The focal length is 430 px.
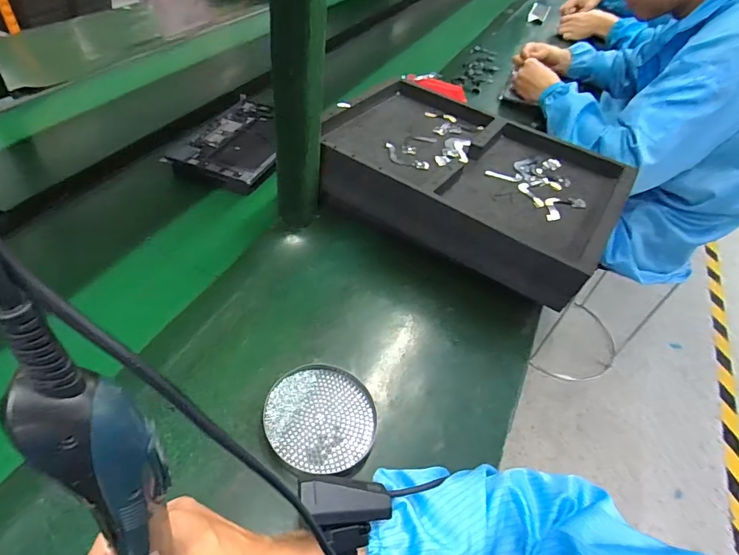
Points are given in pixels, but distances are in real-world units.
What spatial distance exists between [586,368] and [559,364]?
11.3 cm

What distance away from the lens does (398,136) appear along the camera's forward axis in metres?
0.709

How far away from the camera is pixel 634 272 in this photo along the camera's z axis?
1.135 meters

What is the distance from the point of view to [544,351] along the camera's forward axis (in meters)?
1.546

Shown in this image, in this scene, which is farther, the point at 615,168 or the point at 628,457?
the point at 628,457

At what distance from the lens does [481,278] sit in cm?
59.8

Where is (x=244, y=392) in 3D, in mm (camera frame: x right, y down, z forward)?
(-135, 123, 451)

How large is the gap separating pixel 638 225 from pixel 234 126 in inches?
37.10

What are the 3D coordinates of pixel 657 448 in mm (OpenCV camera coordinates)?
(886, 530, 1427)

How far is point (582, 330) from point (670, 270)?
520 mm

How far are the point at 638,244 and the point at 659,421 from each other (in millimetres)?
752

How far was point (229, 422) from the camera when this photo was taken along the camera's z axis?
42.2cm

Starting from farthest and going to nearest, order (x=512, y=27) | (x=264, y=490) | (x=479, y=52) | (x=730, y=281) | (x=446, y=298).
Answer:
(x=730, y=281) → (x=512, y=27) → (x=479, y=52) → (x=446, y=298) → (x=264, y=490)

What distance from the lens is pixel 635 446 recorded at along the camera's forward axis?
4.649 feet

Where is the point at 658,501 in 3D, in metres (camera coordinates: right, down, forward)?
(0.809, 0.633, 1.301)

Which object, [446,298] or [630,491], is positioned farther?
[630,491]

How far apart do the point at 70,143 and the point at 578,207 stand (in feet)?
3.341

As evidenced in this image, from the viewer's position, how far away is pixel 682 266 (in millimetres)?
1148

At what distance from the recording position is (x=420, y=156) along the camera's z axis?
67.2 centimetres

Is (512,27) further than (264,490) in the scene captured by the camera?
Yes

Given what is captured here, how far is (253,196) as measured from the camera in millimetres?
676

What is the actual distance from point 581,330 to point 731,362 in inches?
28.64

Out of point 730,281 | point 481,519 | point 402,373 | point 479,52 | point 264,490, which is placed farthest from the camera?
point 730,281
